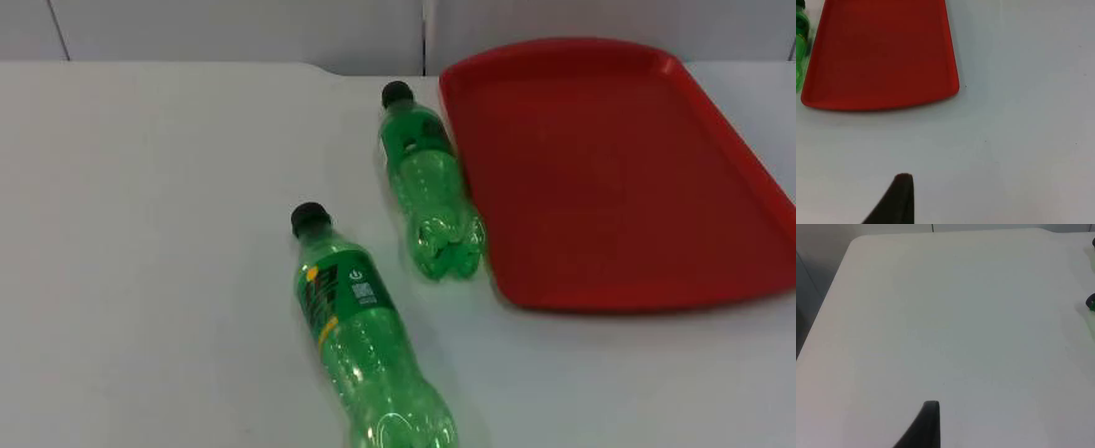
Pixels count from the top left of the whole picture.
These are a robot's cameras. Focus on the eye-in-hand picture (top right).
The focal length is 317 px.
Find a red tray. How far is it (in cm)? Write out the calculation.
Pixel: (882, 42)
Edges: (813, 47), (950, 37)
Size in the image = sqrt((950 - 813)^2 + (47 - 37)^2) = 137 px
True size: about 25.5 cm
Distance from the camera = focal length * true size / size in the image = 317 * 25.5 / 137 = 59.0 cm
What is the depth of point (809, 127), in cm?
48.7
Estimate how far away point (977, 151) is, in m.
0.45
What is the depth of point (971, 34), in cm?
61.7
